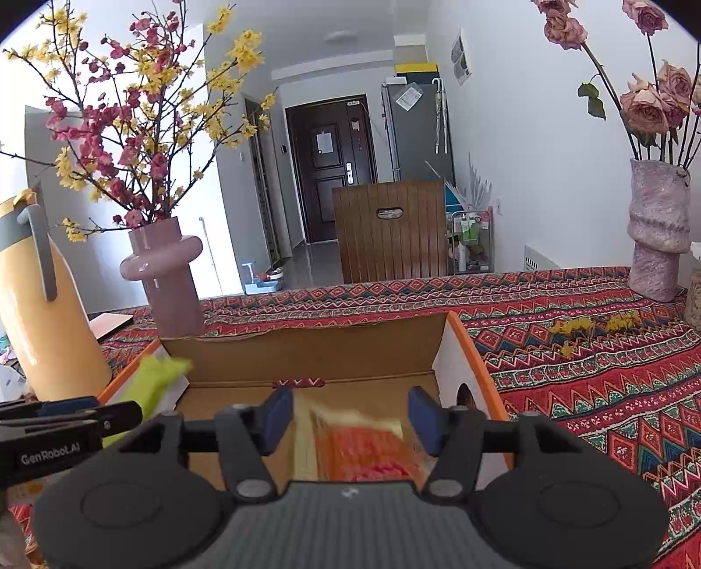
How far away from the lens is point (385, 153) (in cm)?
411.2

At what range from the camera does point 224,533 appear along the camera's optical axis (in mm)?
41

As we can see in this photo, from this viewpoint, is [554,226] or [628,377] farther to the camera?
[554,226]

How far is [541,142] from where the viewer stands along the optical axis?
98.0 cm

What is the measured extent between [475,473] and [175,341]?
353 mm

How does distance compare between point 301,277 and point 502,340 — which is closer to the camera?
point 502,340

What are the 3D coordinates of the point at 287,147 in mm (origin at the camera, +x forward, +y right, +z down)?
(4044, -891, -2348)

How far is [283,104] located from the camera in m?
3.732

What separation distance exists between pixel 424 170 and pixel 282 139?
2232 millimetres

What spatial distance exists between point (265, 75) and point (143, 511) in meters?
4.678

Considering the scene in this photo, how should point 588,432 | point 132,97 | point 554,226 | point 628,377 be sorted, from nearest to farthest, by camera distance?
point 588,432 → point 628,377 → point 132,97 → point 554,226

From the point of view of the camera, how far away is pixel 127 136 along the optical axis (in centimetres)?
32.2

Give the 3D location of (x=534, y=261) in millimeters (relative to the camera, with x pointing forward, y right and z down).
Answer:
(1234, 787, -235)

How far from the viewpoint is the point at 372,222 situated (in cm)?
109.6

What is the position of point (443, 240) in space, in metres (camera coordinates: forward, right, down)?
(1.067, 0.314, -0.259)

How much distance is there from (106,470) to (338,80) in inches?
186.58

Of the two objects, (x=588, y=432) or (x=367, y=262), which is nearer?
(x=588, y=432)

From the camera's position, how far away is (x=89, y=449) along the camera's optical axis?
10.1cm

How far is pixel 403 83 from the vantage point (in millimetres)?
2353

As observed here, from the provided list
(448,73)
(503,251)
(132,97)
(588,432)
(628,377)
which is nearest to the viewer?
(588,432)

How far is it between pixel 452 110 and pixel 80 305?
2.826 metres

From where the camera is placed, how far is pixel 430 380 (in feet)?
1.045

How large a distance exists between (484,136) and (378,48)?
271.6 cm
